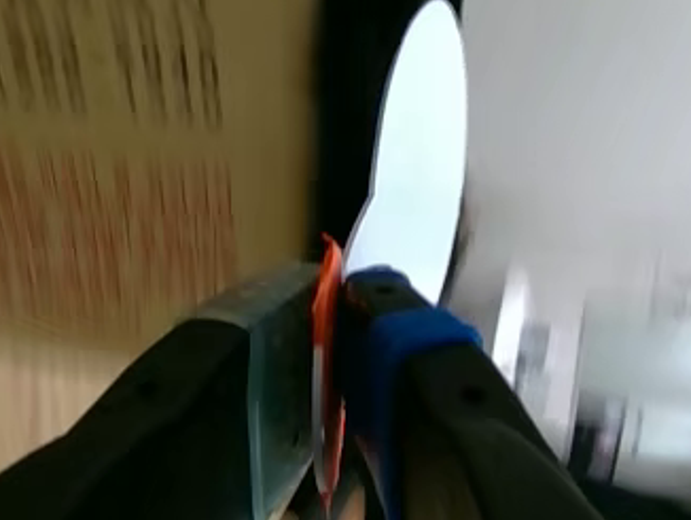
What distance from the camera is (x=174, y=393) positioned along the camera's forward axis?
0.088 m

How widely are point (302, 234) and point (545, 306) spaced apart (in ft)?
7.849

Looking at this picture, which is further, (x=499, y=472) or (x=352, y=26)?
(x=352, y=26)

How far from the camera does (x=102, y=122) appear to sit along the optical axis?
0.144 m

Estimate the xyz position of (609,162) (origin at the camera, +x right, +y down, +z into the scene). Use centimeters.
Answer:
(64.3, -23.7, 197.9)

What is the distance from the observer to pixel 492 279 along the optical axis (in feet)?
8.225

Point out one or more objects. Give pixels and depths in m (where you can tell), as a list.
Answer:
- paddle (414,156)
- cloth (369,7): 0.124 m

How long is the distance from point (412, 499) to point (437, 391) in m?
0.015

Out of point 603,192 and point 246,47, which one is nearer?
point 246,47

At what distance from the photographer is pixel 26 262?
0.166 meters

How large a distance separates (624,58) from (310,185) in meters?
1.602

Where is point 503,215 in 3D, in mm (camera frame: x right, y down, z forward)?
(462, -128, 2392)

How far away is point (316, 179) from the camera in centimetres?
13.5

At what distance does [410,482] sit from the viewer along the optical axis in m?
0.098

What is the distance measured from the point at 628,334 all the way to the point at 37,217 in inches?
94.79

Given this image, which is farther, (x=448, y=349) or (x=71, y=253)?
(x=71, y=253)

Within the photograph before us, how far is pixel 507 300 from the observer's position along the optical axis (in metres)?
2.140

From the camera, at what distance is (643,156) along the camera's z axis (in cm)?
190.9
